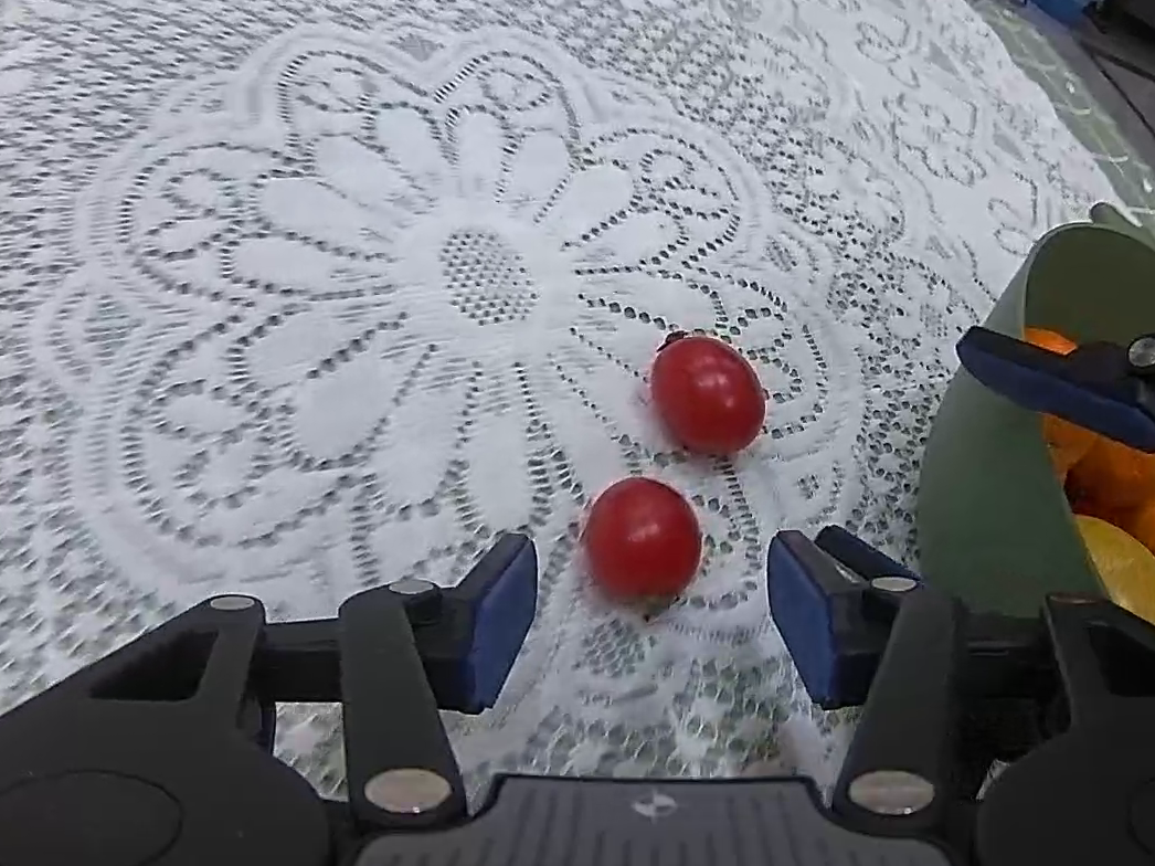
For a two-finger grasp, how wide is the red cherry tomato near (x=706, y=392) in centimetres? Answer: 3.5 cm.
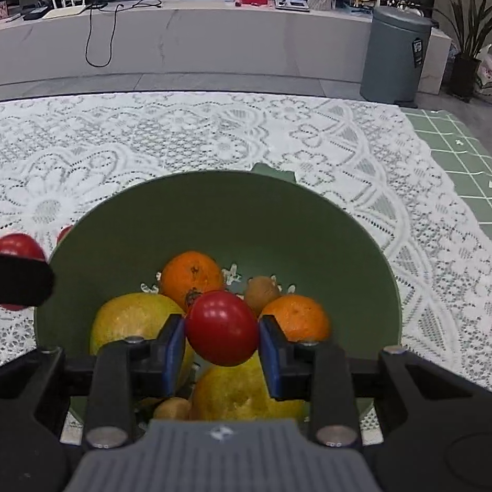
For a two-finger grasp, how wide is the tomato near (x=221, y=328) in centimetres? Answer: 2.9 cm.
